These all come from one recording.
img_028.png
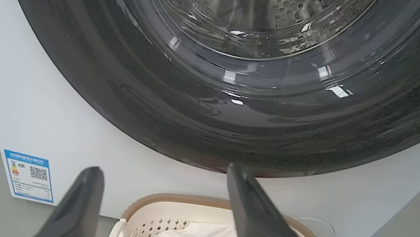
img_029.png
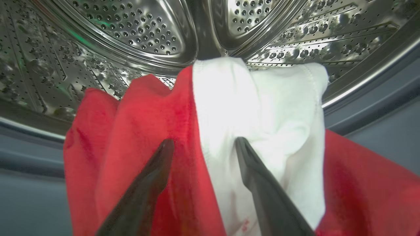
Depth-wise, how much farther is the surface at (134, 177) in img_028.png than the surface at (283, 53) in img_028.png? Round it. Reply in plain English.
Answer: From the camera, the surface at (134, 177) in img_028.png is more distant than the surface at (283, 53) in img_028.png by 4 inches.
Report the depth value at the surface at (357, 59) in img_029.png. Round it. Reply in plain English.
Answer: The surface at (357, 59) in img_029.png is at a depth of 9 inches.
